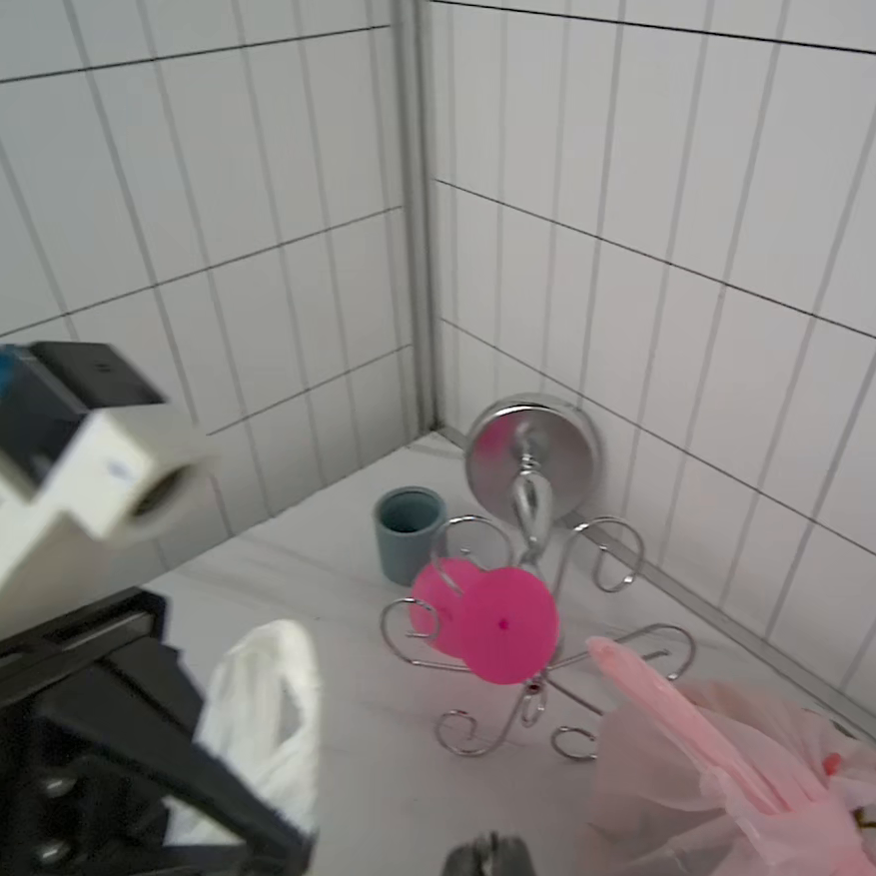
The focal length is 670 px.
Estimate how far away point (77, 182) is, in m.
0.56
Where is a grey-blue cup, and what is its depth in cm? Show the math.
Pixel: (413, 511)
Edge pixels: (384, 576), (420, 487)
Size in pixels = sqrt((420 - 384)^2 + (576 - 487)^2) = 96 px
Actual size ≈ 9.7 cm
Depth = focal length * actual size / size in pixels = 670 * 9.7 / 96 = 67.7 cm
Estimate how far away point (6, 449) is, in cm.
17.5
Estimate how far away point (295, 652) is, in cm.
19.5
